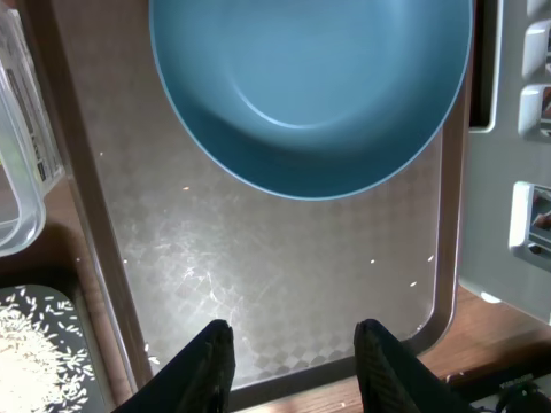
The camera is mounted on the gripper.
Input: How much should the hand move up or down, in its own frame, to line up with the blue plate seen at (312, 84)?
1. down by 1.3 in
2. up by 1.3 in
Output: 2
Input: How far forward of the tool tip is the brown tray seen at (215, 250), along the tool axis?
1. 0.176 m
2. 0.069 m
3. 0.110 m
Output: 1
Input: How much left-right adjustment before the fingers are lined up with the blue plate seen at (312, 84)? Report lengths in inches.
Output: Right by 0.6 in.
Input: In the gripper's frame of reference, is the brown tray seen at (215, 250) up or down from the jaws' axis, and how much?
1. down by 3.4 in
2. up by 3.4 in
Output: 1
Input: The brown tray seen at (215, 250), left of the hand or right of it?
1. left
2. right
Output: 1
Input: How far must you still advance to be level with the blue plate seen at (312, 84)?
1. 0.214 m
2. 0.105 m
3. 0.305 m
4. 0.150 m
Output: 1
